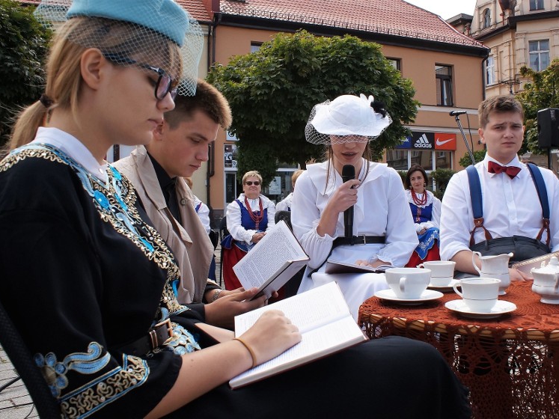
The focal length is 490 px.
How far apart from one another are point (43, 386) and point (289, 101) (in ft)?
33.8

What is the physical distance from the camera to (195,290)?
2.36 metres

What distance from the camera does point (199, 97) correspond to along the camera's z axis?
89.7 inches

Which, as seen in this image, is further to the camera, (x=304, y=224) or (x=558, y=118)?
(x=558, y=118)

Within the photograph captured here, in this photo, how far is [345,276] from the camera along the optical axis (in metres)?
2.70

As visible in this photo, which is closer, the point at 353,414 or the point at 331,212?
the point at 353,414

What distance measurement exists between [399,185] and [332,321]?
2.08 meters

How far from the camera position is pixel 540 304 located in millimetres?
1865

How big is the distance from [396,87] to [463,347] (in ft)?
35.5

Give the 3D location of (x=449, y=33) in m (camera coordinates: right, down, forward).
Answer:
(7.94, -8.24, 22.79)

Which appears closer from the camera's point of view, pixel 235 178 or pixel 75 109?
pixel 75 109

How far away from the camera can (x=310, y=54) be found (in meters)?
10.9

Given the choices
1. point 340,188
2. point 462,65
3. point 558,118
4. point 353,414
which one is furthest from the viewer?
point 462,65

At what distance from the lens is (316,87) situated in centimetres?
1108

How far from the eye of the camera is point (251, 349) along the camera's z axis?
4.05ft

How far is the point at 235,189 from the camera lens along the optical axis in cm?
1779

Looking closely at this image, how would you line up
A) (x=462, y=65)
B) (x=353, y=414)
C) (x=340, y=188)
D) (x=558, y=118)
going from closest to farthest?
1. (x=353, y=414)
2. (x=340, y=188)
3. (x=558, y=118)
4. (x=462, y=65)

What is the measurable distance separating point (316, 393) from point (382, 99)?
34.9ft

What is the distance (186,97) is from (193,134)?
0.17 metres

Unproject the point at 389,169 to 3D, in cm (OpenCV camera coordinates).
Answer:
(76, -28, 335)

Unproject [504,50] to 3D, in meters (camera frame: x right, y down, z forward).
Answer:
(15.01, -10.60, 32.51)

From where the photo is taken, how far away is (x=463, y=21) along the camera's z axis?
34.9 metres

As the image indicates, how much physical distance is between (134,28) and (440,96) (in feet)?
73.5
